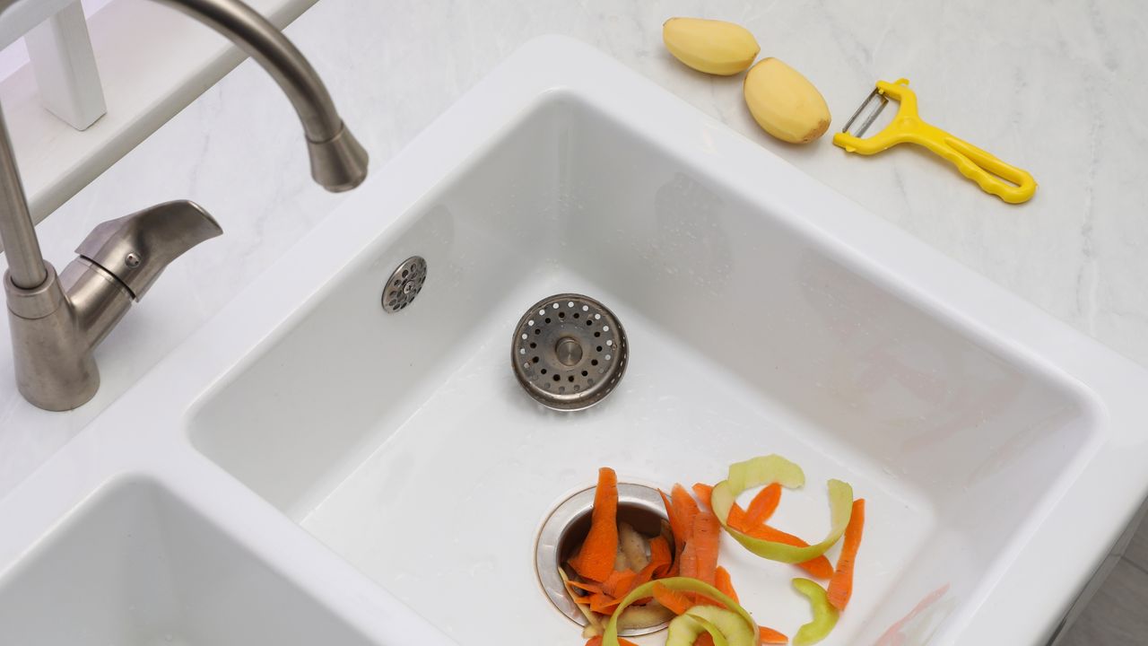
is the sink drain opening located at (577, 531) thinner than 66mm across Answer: No
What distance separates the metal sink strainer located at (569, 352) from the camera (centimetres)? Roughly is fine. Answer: Close to 132cm.
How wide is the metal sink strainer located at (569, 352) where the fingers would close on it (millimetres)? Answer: Looks like 82mm.
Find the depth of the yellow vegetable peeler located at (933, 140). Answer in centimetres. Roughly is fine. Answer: 128cm or so.
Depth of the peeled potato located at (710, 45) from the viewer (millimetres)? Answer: The camera is 1285mm from the peeled potato located at (710, 45).
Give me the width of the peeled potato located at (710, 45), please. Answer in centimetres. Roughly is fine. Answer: Close to 4cm.
